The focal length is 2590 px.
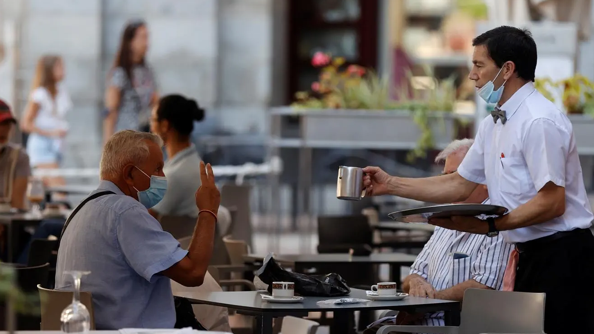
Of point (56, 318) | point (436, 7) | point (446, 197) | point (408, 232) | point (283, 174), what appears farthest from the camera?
point (436, 7)

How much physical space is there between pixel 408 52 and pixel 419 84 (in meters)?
9.54

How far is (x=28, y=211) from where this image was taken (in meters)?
16.6

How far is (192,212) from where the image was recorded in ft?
45.7

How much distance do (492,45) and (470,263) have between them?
3.36 feet

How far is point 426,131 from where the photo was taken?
64.3 feet

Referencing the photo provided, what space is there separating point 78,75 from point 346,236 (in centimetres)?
1232

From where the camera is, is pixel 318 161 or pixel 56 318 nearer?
pixel 56 318

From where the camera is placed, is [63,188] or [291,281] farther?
[63,188]

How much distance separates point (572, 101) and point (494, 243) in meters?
8.40

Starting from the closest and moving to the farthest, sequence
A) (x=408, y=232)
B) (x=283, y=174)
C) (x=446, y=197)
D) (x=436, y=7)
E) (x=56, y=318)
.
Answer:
(x=56, y=318)
(x=446, y=197)
(x=408, y=232)
(x=283, y=174)
(x=436, y=7)

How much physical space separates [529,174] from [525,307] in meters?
0.74

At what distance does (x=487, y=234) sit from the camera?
9.96m

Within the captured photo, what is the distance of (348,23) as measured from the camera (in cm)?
3075

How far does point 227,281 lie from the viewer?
1219 cm

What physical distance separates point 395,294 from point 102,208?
137cm

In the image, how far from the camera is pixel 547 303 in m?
9.79

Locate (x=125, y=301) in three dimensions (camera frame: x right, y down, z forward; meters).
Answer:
(-0.60, 0.47, 9.00)

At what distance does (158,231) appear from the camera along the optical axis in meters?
9.01

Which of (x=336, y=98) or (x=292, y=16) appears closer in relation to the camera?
(x=336, y=98)

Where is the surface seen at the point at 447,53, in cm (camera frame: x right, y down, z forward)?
(181, -138, 3132)

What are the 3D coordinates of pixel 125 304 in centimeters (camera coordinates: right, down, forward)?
(-60, 48, 900)

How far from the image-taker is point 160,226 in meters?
8.90
